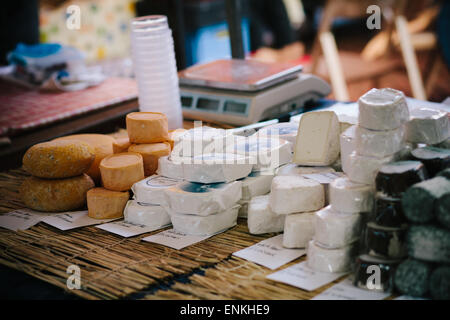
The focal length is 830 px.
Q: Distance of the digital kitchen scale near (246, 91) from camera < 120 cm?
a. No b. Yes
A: a
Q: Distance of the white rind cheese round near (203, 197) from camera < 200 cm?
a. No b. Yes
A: b
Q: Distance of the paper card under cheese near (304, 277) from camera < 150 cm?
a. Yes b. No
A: a
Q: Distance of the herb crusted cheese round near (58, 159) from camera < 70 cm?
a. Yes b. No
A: b
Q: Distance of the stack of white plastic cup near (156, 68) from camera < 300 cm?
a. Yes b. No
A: a
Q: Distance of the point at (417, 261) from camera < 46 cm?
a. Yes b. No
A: b
